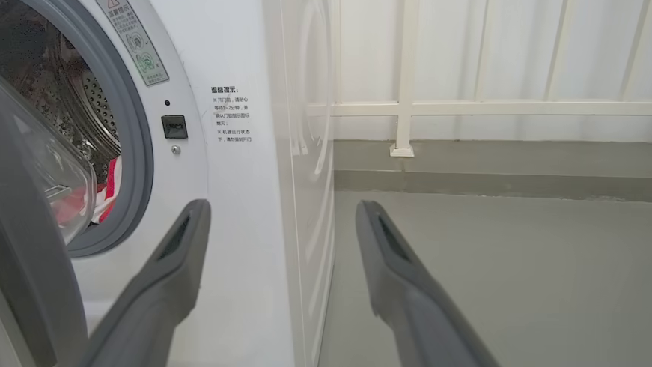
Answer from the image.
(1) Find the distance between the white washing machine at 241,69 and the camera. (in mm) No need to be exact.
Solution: about 273mm
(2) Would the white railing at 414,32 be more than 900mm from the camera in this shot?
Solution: yep
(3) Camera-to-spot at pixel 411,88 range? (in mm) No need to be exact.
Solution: about 1214mm
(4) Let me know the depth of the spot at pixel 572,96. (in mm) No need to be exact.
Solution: about 1218mm
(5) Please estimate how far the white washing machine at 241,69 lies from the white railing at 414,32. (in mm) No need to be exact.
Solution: about 977mm
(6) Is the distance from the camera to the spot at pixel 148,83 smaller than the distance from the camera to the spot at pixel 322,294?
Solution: yep
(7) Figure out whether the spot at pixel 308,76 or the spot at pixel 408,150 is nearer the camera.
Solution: the spot at pixel 308,76
